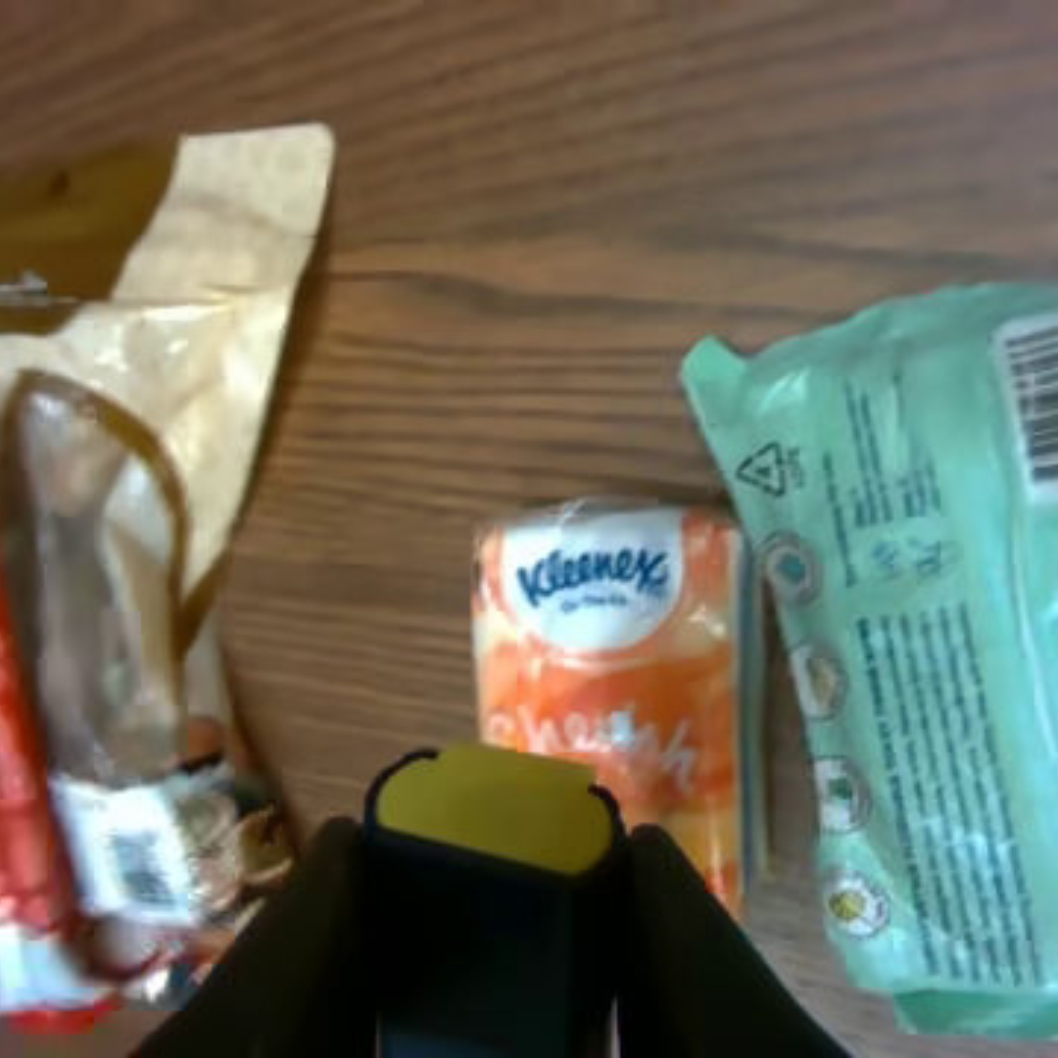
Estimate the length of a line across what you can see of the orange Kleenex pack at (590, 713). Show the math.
Actual span ≈ 5.0 cm
Endpoints: (480, 723), (741, 700)
Span in the image = sqrt((741 - 480)^2 + (723 - 700)^2) = 262 px
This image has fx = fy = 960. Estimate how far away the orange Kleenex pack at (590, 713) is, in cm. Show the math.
Distance = focal length * actual span / span in the image = 960 * 5.0 / 262 = 18.3 cm
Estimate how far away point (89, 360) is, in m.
0.204
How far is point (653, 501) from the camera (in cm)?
19.5
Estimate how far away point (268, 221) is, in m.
0.215
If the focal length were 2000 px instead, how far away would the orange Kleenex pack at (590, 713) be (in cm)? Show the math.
Distance = focal length * actual span / span in the image = 2000 * 5.0 / 262 = 38.2 cm
